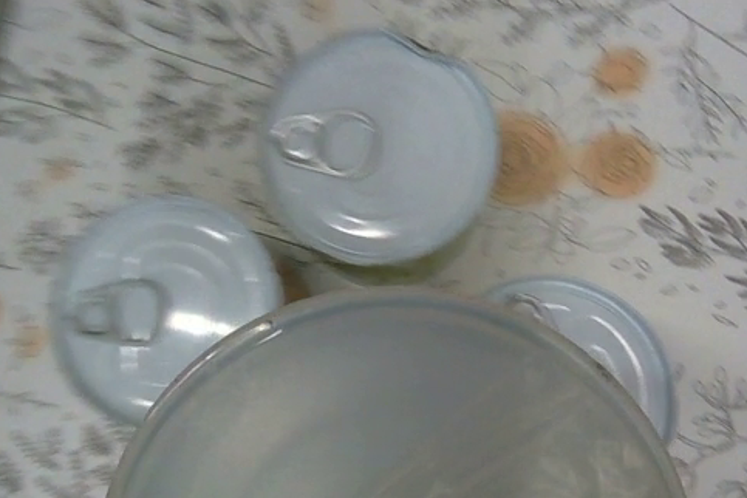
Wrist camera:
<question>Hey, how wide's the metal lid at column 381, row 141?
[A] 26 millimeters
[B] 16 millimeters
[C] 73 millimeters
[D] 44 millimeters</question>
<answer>[C]</answer>
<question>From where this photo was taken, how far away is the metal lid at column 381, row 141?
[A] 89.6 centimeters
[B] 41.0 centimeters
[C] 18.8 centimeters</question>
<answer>[C]</answer>
